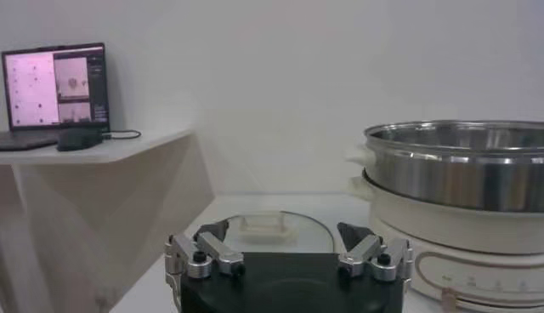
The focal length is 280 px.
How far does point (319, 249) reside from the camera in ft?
1.75

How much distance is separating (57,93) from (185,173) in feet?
1.48

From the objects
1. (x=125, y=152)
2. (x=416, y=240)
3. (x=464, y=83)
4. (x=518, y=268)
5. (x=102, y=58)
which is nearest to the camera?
(x=518, y=268)

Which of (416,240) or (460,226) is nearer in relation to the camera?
(460,226)

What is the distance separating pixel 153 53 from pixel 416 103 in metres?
0.73

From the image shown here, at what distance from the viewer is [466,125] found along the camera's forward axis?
51.4 centimetres

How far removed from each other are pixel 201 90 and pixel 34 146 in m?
0.41

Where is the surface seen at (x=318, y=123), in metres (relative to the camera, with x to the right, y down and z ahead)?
(0.122, -0.092, 0.759)

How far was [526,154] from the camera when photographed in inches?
11.42

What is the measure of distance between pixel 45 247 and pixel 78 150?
30.13 inches

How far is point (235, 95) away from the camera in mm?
784

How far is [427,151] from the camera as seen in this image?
33.4 centimetres

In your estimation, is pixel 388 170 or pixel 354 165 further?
pixel 354 165

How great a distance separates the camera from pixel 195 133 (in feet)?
2.72

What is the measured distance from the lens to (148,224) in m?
0.93

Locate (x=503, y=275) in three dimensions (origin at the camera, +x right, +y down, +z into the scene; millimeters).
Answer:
(267, 136, 321)

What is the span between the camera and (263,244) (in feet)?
1.85

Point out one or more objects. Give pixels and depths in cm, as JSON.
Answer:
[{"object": "lid", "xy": [263, 228], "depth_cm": 61.2}]
